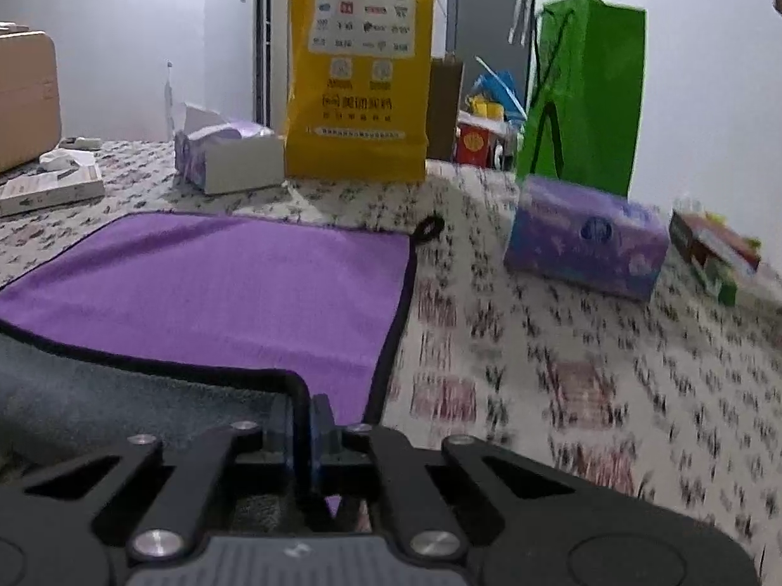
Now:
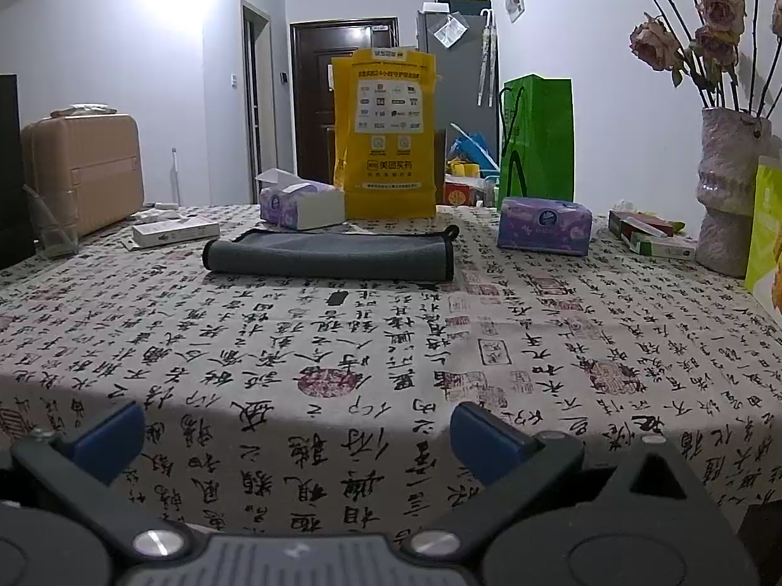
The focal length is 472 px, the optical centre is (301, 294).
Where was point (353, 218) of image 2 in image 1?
[298, 175]
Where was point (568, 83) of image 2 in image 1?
[640, 15]
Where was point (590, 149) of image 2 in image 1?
hidden
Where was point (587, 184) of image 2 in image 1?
hidden
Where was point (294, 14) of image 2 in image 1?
out of view
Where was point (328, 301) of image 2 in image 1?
hidden
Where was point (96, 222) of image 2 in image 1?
out of view
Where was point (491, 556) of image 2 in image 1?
on the gripper
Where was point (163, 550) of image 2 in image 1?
on the gripper
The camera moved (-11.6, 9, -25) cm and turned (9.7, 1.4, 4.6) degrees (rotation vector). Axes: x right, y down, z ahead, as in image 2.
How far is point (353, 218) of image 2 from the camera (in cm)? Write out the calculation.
Match in image 1: (298, 175)
Lens distortion: small
With the camera's turn undone = (298, 175) rotated by (-9.7, -1.4, -4.6) degrees = (281, 258)
Shift in x = 281 - 353 = -72 px
Pixels from centre = 281 - 301 = -20 px
Depth = (focal length × move right - pixels from centre × move ahead) / shift = (472 × (-11.6) - (-20) × (-25)) / (-72) = (-5475.2 - 500) / (-72) = -5975.2 / (-72) = 83.0 cm
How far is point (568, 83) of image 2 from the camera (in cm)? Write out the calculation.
Match in image 1: (640, 15)
Lens distortion: too large to triangulate
Depth by eye ≈ 65.1 cm
